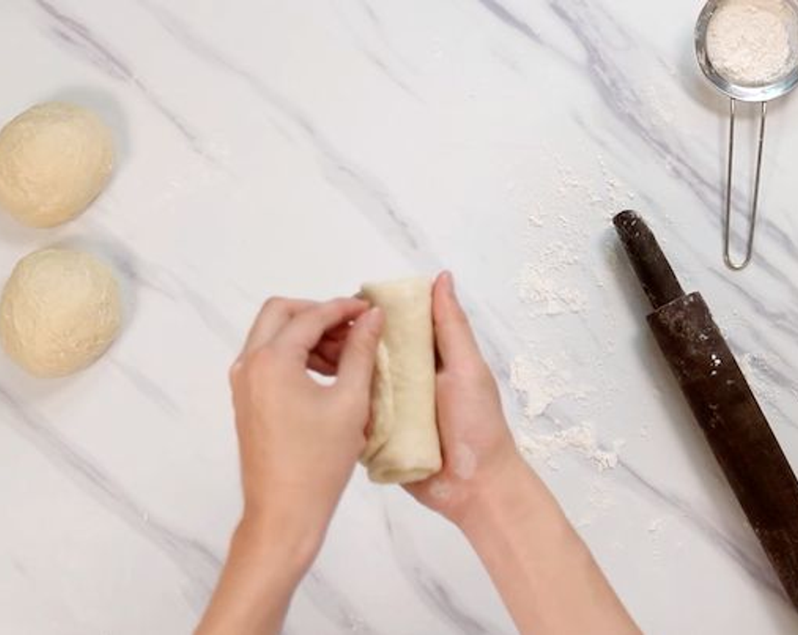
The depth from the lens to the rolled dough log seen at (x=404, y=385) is 0.944 meters.
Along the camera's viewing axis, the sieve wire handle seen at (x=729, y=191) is 1.151 meters out.
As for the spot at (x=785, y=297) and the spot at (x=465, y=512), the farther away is the spot at (x=785, y=297).
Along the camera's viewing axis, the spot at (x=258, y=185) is 1.137 meters out.
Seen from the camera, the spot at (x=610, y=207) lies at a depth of 1.148 meters.
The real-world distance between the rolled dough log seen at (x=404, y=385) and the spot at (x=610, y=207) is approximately 0.268 meters.
